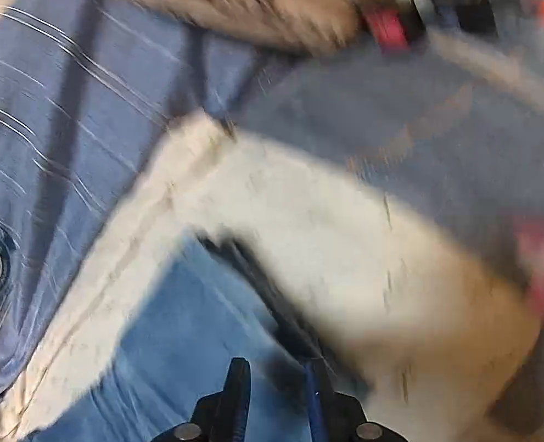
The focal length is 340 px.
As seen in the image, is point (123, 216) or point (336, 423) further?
point (123, 216)

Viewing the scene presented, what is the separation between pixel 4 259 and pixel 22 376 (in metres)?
0.24

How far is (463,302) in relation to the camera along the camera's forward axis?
0.17 m

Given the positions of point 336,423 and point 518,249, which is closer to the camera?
point 336,423

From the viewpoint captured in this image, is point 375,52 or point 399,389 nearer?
point 399,389

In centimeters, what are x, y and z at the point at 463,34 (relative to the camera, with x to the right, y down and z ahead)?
(19.9, -20.8, 27.9)

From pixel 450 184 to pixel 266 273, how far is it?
0.15 meters

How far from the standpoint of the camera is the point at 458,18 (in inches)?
11.12

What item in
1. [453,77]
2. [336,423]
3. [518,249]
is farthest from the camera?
[453,77]

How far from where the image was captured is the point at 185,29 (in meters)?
0.44

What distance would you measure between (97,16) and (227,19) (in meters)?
0.22

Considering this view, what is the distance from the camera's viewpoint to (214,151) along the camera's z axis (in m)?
0.38

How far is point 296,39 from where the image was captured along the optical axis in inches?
14.40

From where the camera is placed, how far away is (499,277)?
0.528ft

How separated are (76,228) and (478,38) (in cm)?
60.0

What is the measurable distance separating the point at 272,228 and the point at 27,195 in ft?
1.44

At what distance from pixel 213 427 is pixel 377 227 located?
0.18 metres

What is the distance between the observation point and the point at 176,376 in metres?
0.24

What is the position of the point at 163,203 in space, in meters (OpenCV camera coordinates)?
(-0.131, -0.023, 0.395)

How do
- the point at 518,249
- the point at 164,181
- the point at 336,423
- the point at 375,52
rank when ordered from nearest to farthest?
the point at 336,423 → the point at 518,249 → the point at 375,52 → the point at 164,181

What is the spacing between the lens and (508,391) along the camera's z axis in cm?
12.9

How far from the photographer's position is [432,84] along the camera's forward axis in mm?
263

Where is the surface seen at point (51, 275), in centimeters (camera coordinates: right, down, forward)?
(-37.9, 7.9, 48.8)
